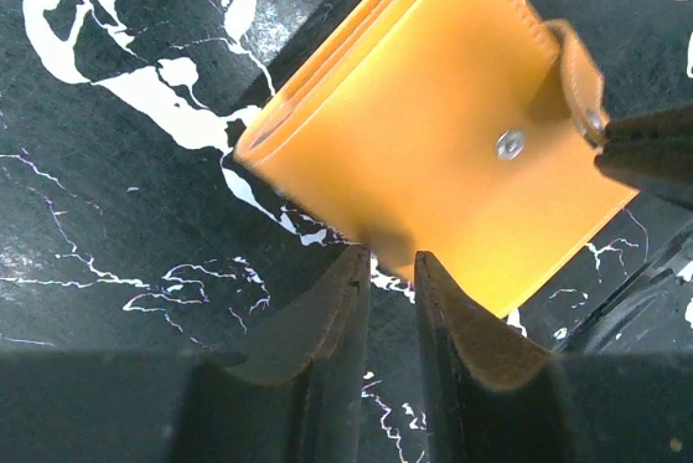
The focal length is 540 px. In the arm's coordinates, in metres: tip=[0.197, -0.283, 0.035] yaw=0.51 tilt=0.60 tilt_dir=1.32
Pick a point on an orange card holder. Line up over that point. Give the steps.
Orange card holder: at (415, 138)
Where the gripper would land: (388, 259)
Gap right in the picture ~ 0.005 m
Gap up in the picture ~ 0.036 m
Picture right, in the arm's axes = (cos(yaw), sin(yaw)) = (cos(0.51), sin(0.51)) = (0.873, 0.488)
Picture up, in the arm's axes = (-sin(yaw), cos(yaw)) = (-0.488, 0.873)
Move = gap right * picture right + gap up * picture up = 0.005 * (0.873, 0.488) + 0.036 * (-0.488, 0.873) = (-0.013, 0.034) m
Target = tip + move = (0.197, -0.283) + (-0.013, 0.034) = (0.184, -0.249) m
Distance to move = sqrt((-0.013)**2 + 0.034**2) = 0.036 m
Lined up to begin with (within 0.02 m)? 0.036 >= 0.02, so no
